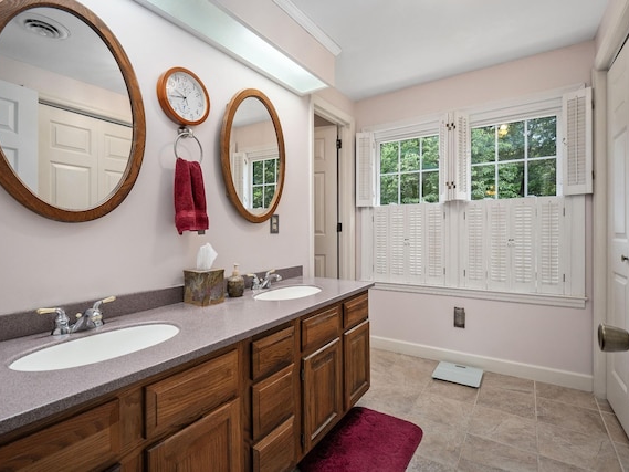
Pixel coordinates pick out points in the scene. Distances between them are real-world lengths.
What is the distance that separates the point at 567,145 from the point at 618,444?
1887 millimetres

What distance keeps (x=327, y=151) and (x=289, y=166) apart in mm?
1078

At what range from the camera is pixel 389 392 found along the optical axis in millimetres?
2454

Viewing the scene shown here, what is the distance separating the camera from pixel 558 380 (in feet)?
8.36

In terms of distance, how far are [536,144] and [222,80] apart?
2408 millimetres

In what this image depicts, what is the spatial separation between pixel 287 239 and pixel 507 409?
1841 millimetres

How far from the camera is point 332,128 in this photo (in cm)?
339

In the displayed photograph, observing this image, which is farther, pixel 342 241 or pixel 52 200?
pixel 342 241

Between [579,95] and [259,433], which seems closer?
[259,433]

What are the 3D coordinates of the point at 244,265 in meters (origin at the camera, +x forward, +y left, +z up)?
(2.03, 0.43, -0.18)

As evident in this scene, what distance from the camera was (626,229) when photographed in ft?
6.42

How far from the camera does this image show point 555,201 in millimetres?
2547

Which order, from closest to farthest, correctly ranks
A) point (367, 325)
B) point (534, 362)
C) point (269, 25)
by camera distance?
point (269, 25), point (367, 325), point (534, 362)

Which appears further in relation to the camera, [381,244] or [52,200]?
[381,244]

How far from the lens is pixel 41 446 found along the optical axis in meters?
0.69

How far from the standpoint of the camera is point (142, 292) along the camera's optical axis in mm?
1450

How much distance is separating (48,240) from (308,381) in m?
1.21

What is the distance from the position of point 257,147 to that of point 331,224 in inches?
57.6

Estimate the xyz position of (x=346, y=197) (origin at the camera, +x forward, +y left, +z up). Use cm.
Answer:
(333, -32, 38)

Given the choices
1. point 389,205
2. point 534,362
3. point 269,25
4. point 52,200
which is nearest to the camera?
point 52,200

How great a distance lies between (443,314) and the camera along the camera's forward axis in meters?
3.00

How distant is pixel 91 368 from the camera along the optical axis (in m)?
0.85

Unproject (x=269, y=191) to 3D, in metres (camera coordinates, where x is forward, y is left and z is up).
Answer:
(2.21, 0.30, 0.29)
